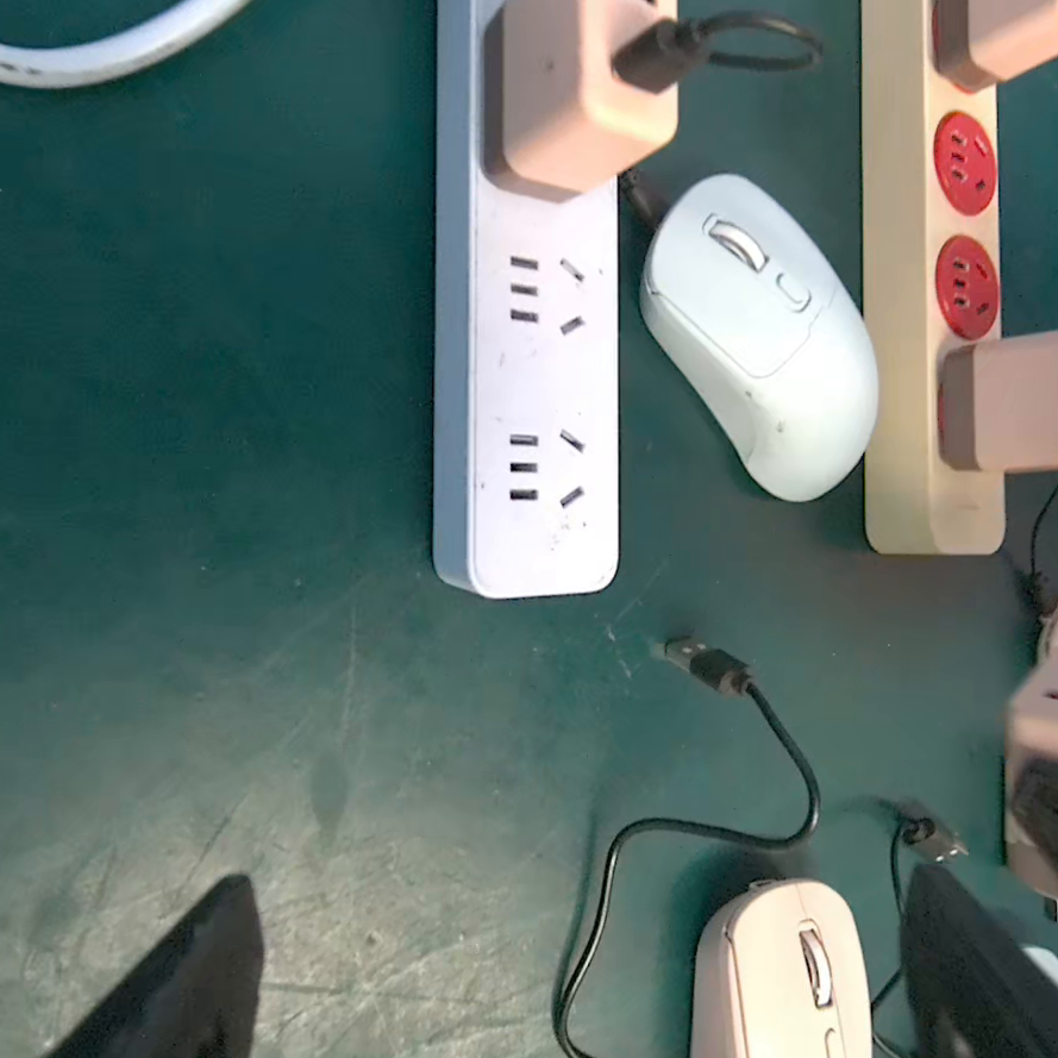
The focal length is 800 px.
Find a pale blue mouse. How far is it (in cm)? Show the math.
Position in the image: (763, 349)
Endpoints: (674, 203), (855, 464)
Size in pixels = sqrt((855 - 674)^2 + (464 - 203)^2) = 318 px
Real size ≈ 9.5 cm
Distance = focal length * real size / size in pixels = 800 * 9.5 / 318 = 23.9 cm
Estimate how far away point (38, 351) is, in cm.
16.8
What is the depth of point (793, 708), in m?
0.275
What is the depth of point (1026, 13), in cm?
26.1
